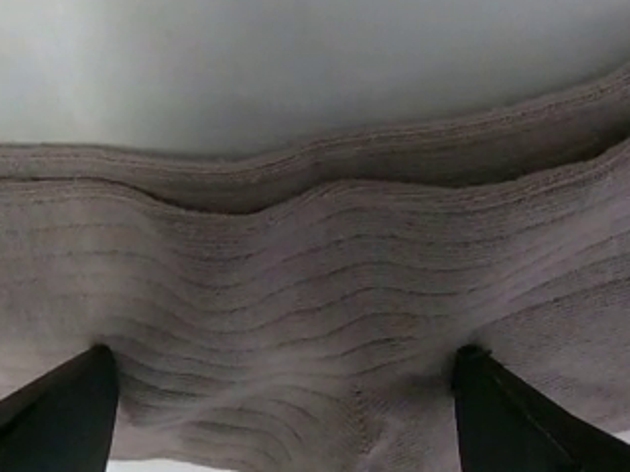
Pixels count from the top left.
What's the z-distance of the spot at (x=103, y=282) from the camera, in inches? Roughly 5.1in from the viewpoint.
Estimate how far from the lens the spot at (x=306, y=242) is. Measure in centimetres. Roughly 12.1cm from the viewpoint.
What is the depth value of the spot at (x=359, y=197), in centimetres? 11.6cm, roughly.
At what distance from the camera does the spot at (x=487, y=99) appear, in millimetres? Its depth is about 109mm.
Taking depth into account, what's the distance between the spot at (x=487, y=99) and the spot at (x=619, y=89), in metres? About 0.017m.
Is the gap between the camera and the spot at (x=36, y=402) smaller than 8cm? no
